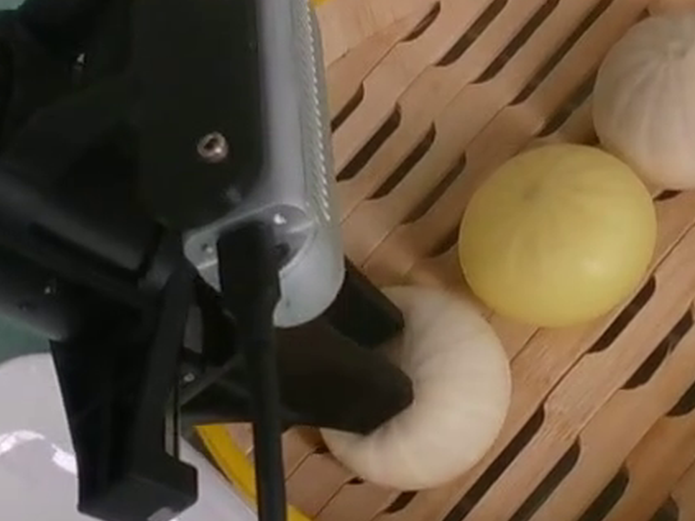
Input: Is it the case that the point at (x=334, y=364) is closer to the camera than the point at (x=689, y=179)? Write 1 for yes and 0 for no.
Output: 1
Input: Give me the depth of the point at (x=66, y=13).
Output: 32.4 centimeters from the camera.
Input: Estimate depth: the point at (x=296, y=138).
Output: The point at (x=296, y=138) sits about 28.5 centimeters away.
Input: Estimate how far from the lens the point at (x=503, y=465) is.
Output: The point at (x=503, y=465) sits about 42.8 centimeters away.
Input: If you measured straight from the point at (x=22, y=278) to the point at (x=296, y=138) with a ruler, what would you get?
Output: About 7.6 centimeters.
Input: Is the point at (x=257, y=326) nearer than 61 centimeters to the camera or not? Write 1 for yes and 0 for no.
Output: 1
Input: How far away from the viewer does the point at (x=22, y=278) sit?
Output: 32.1 centimeters from the camera.
